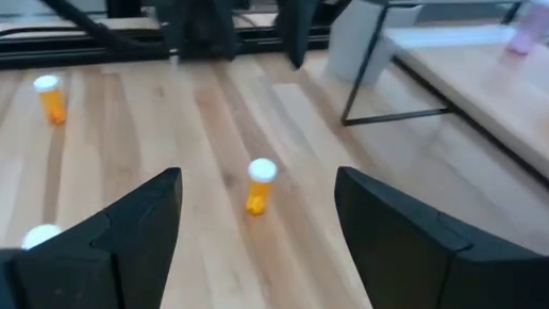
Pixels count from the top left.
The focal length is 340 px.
(1) If a left-to-right scan line sweeps across the photo, does it pass the gripper before or after the small orange bottle seen at (x=47, y=83)?
Solution: After.
(2) To centre the pink bottle seen at (x=546, y=9) in the frame, would a left or right pan of the camera help?
Solution: Right.
(3) Which is horizontally closer to the left edge of the image, the orange medicine bottle seen at (x=262, y=169) or the small orange bottle seen at (x=47, y=83)?
Solution: The small orange bottle.
(4) If a cursor that belongs on the orange medicine bottle seen at (x=262, y=169) sat on the pink bottle seen at (x=546, y=9) instead, which way would it be off, left or right?
Solution: Right.
(5) Scanning upward from the bottom edge of the image, which of the pink bottle seen at (x=546, y=9) or the orange medicine bottle seen at (x=262, y=169) do you hit last?
Solution: The pink bottle.
